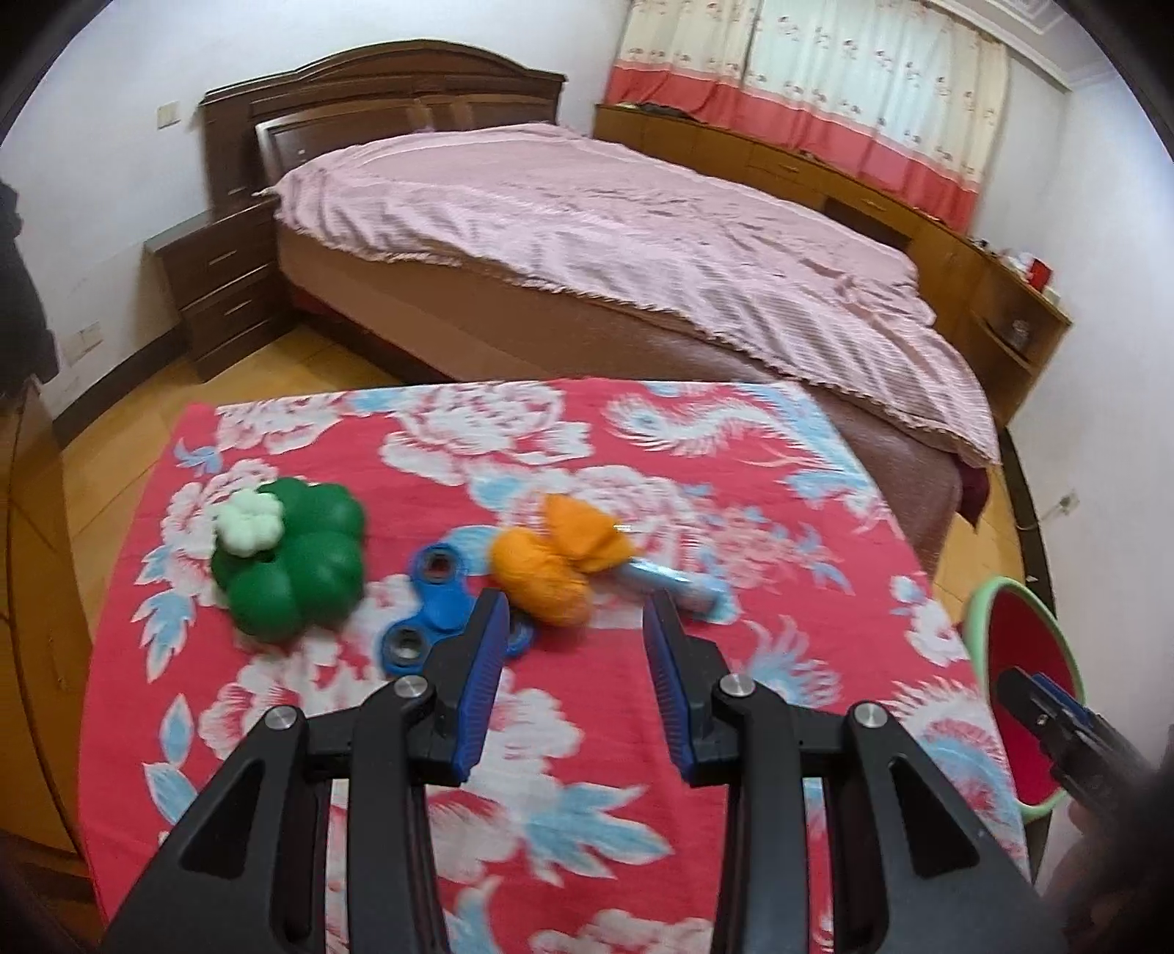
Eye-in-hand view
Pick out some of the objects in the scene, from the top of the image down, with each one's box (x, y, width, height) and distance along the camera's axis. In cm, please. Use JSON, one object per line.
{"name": "wooden cabinet", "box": [183, 263, 104, 92], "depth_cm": 108.3}
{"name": "green plastic toy", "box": [211, 478, 154, 166], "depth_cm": 18.2}
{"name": "orange toy", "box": [489, 495, 147, 132], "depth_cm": 20.2}
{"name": "blue fidget spinner", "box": [379, 542, 155, 136], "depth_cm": 21.6}
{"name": "light blue tube", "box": [613, 557, 111, 60], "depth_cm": 21.3}

